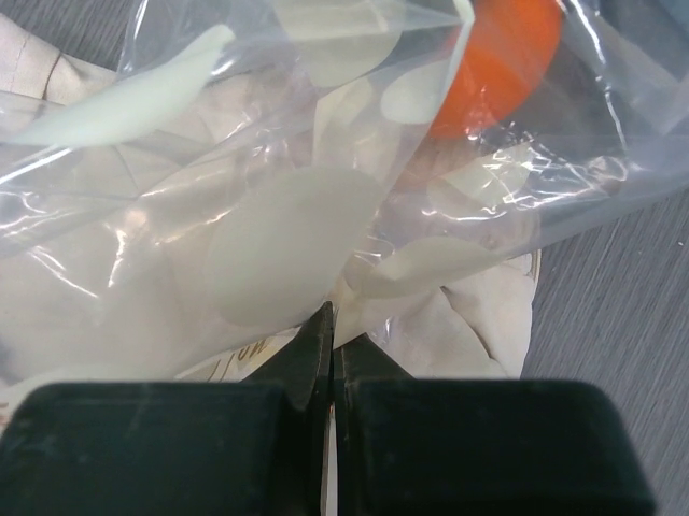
depth to point [225, 72]: 17.4 centimeters
depth to point [152, 415]: 3.3 centimeters
depth to point [129, 210]: 16.3 centimeters
depth to point [665, 24]: 22.2 centimeters
